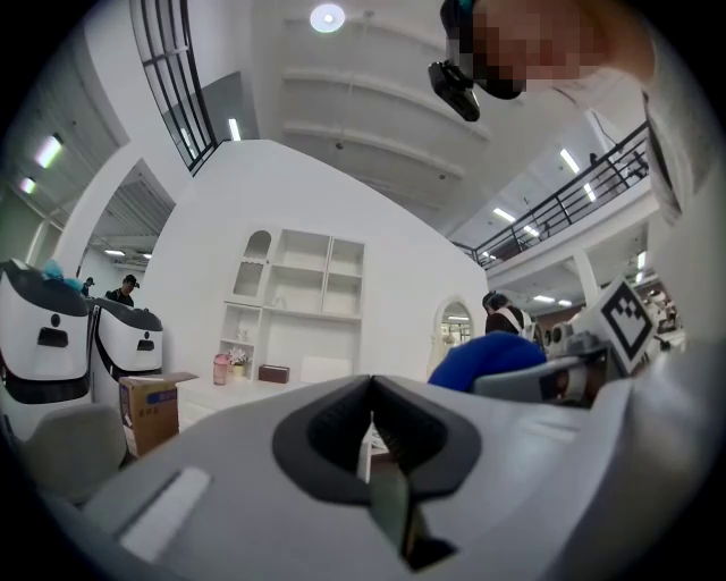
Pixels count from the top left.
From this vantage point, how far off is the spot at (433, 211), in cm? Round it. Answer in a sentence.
That's 577 centimeters.
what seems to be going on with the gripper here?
it seems to be holding something thin and flat between its jaws, though it's not clear what for.
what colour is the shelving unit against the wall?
the shelving unit is white.
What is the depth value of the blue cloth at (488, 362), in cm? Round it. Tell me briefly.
Maybe 13 centimeters.
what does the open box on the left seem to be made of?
it looks like it's made of cardboard.
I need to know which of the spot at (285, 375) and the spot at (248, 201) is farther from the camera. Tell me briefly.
The spot at (248, 201).
